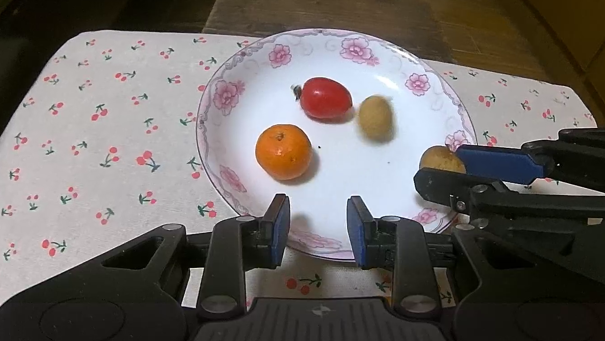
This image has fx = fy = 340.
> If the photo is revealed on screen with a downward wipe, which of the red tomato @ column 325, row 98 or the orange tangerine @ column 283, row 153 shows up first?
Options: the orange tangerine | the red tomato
the red tomato
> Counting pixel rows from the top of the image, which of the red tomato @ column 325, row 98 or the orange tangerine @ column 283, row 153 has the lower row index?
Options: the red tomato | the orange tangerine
the red tomato
